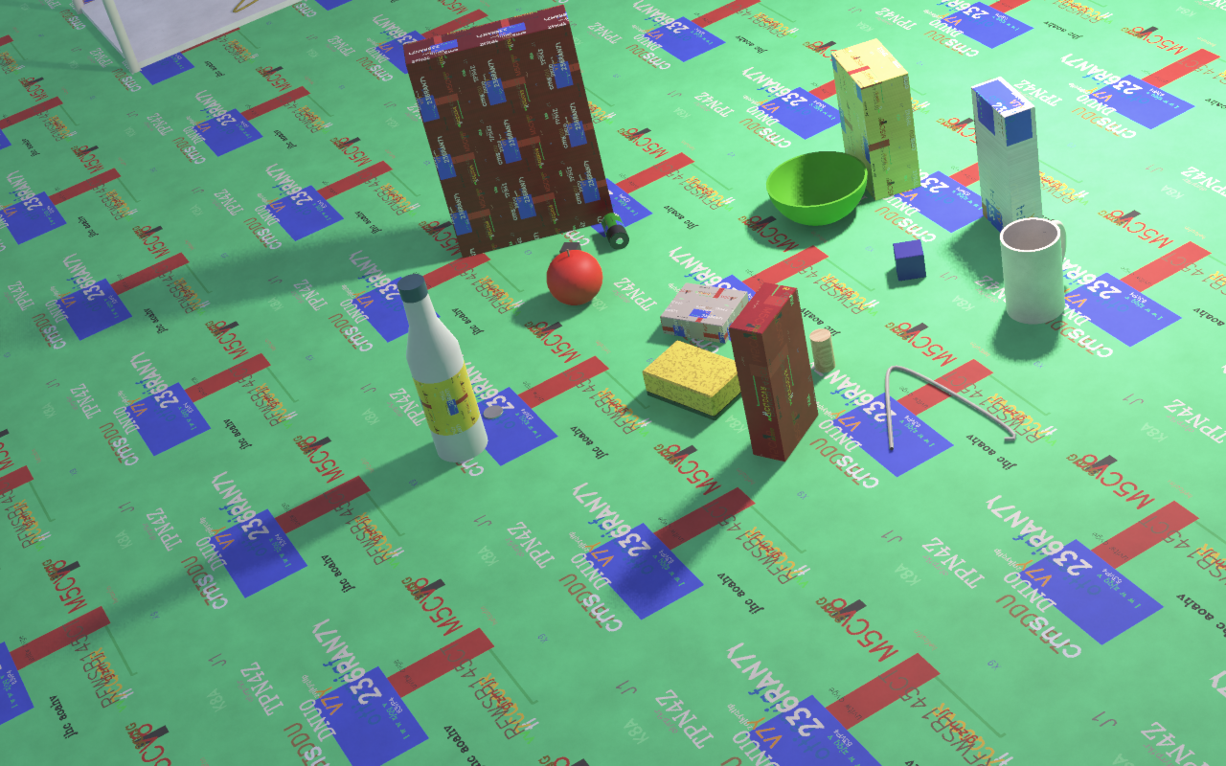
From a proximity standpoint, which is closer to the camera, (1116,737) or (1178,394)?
(1116,737)

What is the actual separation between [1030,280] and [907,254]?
180mm

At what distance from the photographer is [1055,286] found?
213.7 cm

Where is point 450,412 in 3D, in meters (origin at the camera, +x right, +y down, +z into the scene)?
(-0.180, 0.032, 2.125)

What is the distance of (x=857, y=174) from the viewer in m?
2.414

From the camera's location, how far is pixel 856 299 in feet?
7.428

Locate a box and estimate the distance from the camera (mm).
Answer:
(774, 371), 1994 mm

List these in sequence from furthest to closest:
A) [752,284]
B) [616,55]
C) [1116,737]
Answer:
1. [616,55]
2. [752,284]
3. [1116,737]

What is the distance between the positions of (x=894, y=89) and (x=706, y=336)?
0.391 meters

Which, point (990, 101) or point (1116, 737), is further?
point (990, 101)

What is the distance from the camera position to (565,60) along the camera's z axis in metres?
2.358

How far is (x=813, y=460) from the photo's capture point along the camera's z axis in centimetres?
205.2

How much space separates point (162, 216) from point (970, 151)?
114.4 centimetres

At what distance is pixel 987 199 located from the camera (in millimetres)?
2316

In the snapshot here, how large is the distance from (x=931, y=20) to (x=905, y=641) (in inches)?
48.19

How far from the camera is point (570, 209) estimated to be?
2484mm

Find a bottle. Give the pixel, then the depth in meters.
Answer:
(441, 377), 2.096 meters

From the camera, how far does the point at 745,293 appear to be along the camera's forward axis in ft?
7.454

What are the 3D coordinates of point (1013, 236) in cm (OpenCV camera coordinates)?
(45.2, -16.5, 215.9)
